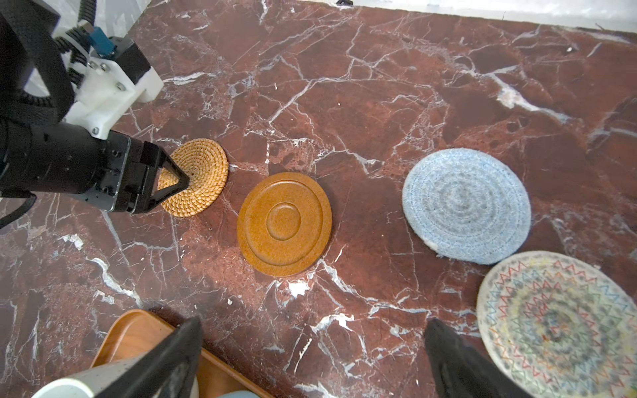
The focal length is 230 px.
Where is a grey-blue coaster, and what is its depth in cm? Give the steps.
Location: (465, 196)
Edge pixels: (456, 259), (478, 151)
Span in pixels = √((478 − 456)² + (259 − 151)²) = 110 px
Real span ≈ 10.5 cm
Distance from the camera = focal length × real span / span in pixels = 230 × 10.5 / 110 = 22.0 cm
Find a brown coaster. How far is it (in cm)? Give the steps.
Location: (284, 224)
Edge pixels: (284, 172), (284, 276)
Span in pixels = 276 − 172 = 104 px
Real span ≈ 10.8 cm
Distance from the camera = focal length × real span / span in pixels = 230 × 10.8 / 104 = 23.9 cm
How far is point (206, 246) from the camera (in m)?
0.271
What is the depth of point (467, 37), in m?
0.273
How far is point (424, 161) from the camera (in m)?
0.234
